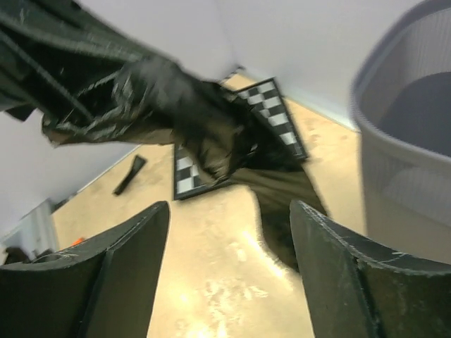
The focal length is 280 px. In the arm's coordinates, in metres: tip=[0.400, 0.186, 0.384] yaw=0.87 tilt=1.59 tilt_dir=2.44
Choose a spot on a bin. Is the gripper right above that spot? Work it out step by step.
Bin: at (402, 86)
Spot straight below the gripper: (309, 337)
Gap right in the image ≈ 0.187 m
Gap up in the image ≈ 0.235 m
Image right, in the arm's axes = (cos(yaw), sin(yaw)) = (cos(0.87), sin(0.87)) = (0.645, 0.764)
Image up, in the arm's axes = (-sin(yaw), cos(yaw)) = (-0.764, 0.645)
Move = gap right × image right + gap up × image up = 0.187 × (0.645, 0.764) + 0.235 × (-0.764, 0.645) = (-0.059, 0.294) m
New position = tip + move = (0.400, 0.186) + (-0.059, 0.294) = (0.341, 0.480) m
Length of the move = √((-0.059)² + 0.294²) = 0.300 m
Lined up (within 0.02 m)? 0.300 ≥ 0.02, so no
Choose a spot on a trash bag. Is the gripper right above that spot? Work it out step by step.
Trash bag: at (101, 87)
Spot straight below the gripper: (309, 337)
Gap right in the image ≈ -0.079 m
Gap up in the image ≈ 0.085 m
Image right, in the arm's axes = (cos(yaw), sin(yaw)) = (cos(0.87), sin(0.87)) = (0.645, 0.764)
Image up, in the arm's axes = (-sin(yaw), cos(yaw)) = (-0.764, 0.645)
Move = gap right × image right + gap up × image up = -0.079 × (0.645, 0.764) + 0.085 × (-0.764, 0.645) = (-0.116, -0.006) m
New position = tip + move = (0.400, 0.186) + (-0.116, -0.006) = (0.284, 0.180) m
Length of the move = √((-0.116)² + (-0.006)²) = 0.116 m
Lined up (within 0.02 m)? 0.116 ≥ 0.02, so no
